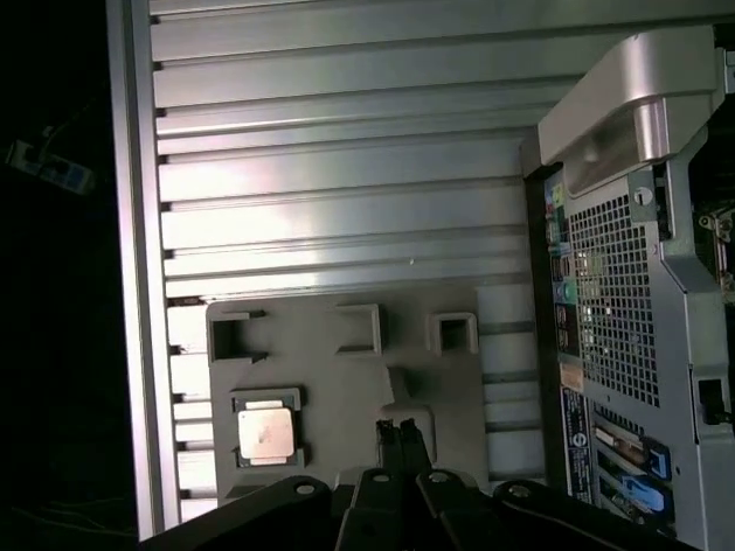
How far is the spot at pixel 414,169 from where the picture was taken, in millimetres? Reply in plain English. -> The camera sees the spot at pixel 414,169 at a depth of 378 millimetres.
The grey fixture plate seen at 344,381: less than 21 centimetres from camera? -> no
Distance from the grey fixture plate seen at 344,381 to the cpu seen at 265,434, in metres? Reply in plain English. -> As the crow flies, the cpu seen at 265,434 to the grey fixture plate seen at 344,381 is 0.073 metres.
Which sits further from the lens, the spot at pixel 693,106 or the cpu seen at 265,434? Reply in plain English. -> Of the cpu seen at 265,434 and the spot at pixel 693,106, the more distant from the viewpoint is the cpu seen at 265,434.
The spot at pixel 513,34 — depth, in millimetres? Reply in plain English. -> The distance between the lens and the spot at pixel 513,34 is 378 millimetres.
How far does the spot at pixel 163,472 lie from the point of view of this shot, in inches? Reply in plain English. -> In this image, the depth of the spot at pixel 163,472 is roughly 14.8 inches.
